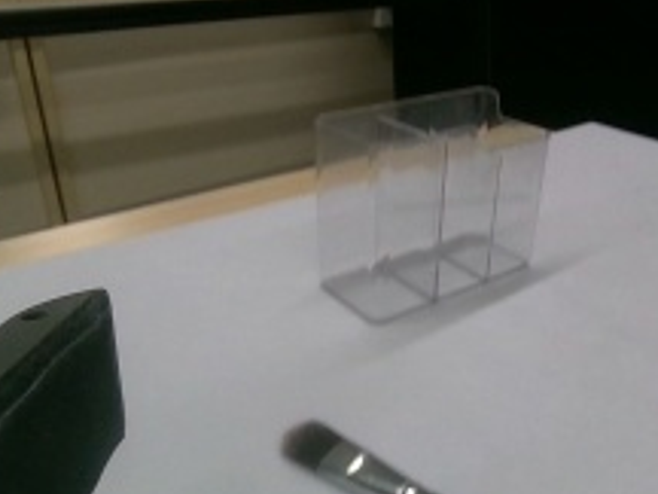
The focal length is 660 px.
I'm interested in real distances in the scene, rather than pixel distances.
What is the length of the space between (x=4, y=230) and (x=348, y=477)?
141.1 cm

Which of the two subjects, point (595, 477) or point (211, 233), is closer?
point (595, 477)

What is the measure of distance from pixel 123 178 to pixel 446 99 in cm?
131.0

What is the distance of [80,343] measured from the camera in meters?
0.081

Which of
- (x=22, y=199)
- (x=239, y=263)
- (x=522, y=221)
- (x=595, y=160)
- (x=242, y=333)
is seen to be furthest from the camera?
(x=22, y=199)

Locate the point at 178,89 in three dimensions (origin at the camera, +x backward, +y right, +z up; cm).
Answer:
(-158.1, -35.1, 36.7)

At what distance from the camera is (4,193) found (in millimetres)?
1439

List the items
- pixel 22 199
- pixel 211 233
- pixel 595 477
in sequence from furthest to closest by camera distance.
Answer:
pixel 22 199 > pixel 211 233 > pixel 595 477

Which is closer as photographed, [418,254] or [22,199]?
[418,254]

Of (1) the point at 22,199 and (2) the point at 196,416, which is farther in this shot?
(1) the point at 22,199

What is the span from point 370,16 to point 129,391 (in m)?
1.667

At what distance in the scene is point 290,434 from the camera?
0.278m

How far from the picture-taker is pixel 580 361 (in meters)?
0.321

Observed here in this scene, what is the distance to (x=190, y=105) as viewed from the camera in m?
1.608

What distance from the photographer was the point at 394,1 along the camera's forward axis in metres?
1.460

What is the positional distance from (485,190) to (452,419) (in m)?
0.133

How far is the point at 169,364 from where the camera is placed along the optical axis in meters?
0.325

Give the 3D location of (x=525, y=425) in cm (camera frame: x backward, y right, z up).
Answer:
(-28.1, 8.5, -7.7)

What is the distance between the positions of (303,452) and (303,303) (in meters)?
0.119

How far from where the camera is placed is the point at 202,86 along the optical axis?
1.611 m

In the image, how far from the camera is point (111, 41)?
145.9 cm

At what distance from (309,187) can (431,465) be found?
0.367 m

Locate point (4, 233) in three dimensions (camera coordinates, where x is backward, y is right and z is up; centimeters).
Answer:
(-146.8, -70.4, 2.9)
